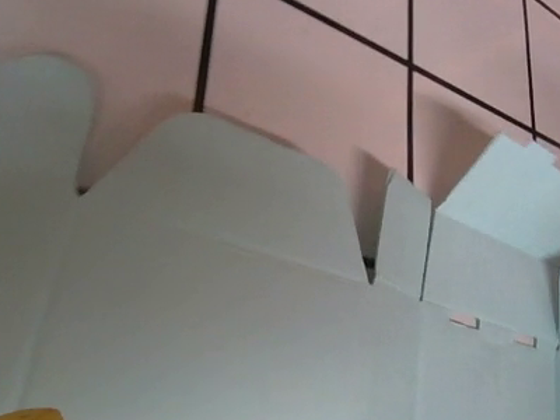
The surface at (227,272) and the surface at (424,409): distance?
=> 10.0 centimeters
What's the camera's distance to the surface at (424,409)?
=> 21.3 centimeters
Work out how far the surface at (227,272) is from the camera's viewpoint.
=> 18.3 centimeters
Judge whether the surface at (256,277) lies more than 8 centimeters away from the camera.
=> yes
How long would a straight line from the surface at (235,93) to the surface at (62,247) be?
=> 8.1 centimeters
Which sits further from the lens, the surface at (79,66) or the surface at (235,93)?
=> the surface at (235,93)
